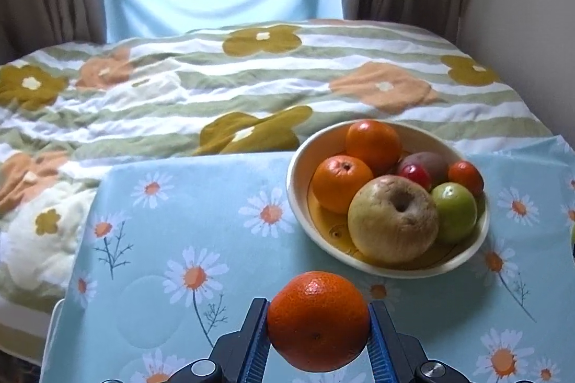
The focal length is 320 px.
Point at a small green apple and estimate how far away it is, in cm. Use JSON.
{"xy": [455, 212], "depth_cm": 26.0}
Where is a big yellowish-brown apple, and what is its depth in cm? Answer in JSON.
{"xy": [392, 220], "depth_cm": 22.9}
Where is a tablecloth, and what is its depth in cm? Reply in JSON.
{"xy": [217, 231], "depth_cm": 30.0}
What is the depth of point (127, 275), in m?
0.265
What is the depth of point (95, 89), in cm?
80.8
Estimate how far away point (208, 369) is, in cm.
7.5
